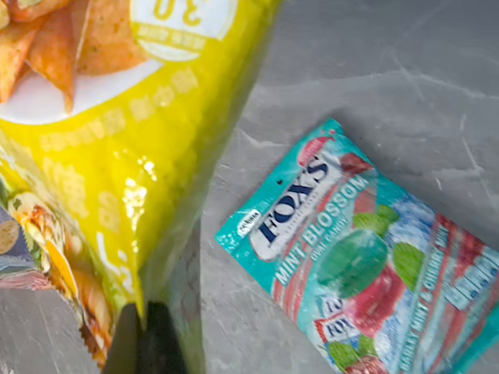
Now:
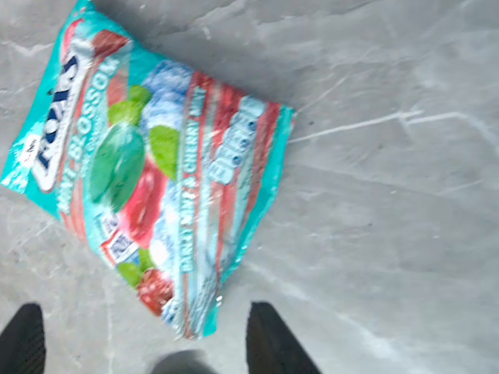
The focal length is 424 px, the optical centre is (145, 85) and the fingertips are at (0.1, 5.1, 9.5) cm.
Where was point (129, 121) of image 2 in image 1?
[374, 230]
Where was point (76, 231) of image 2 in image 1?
[286, 301]
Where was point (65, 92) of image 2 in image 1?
[308, 188]
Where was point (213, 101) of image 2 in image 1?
[456, 241]
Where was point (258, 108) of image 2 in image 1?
out of view
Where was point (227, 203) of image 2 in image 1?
[456, 326]
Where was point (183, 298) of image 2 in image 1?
out of view
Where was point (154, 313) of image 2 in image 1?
out of view
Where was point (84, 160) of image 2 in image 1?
[318, 246]
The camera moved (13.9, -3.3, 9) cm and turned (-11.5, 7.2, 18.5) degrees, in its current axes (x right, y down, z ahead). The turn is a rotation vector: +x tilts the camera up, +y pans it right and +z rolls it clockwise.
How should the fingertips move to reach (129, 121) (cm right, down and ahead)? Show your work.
Match in image 1: (374, 230)
Lens distortion: small
Without the rotation = (374, 230) rotated by (11.5, -7.2, -18.5) degrees = (322, 72)
Parallax in x = 322 - 129 = 193 px
Pixels from centre = 322 - 145 = 177 px
Depth = (focal length * move right - pixels from centre * move ahead) / parallax = (424 * 13.9 - 177 * 9) / 193 = (5893.6 - 1593) / 193 = 4300.6 / 193 = 22.3 cm
Right of the camera = (x - centre x) * depth / focal length = (129 - 145) * 22.3 / 424 = -0.8 cm
Down from the camera = (y - centre y) * depth / focal length = (121 - 85) * 22.3 / 424 = 1.9 cm
From the fingertips = (right, down, depth) - fingertips = (-0.8, 1.9, 22.3) - (0.1, 5.1, 9.5) = (-0.9, -3.2, 12.8) cm
Between the fingers? no
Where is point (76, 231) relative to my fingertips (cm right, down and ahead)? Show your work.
Match in image 1: (286, 301)
Lens distortion: small
Without the rotation = (286, 301) rotated by (11.5, -7.2, -18.5) degrees = (264, 157)
Parallax in x = 264 - 76 = 188 px
Pixels from centre = 264 - 145 = 119 px
Depth = (focal length * move right - pixels from centre * move ahead) / parallax = (424 * 13.9 - 119 * 9) / 188 = (5893.6 - 1071) / 188 = 4822.6 / 188 = 25.7 cm
Right of the camera ≈ -4.2 cm
Down from the camera ≈ 8.2 cm
From the fingertips = (right, down, depth) - fingertips = (-4.2, 8.2, 25.7) - (0.1, 5.1, 9.5) = (-4.3, 3.1, 16.2) cm
Between the fingers? no
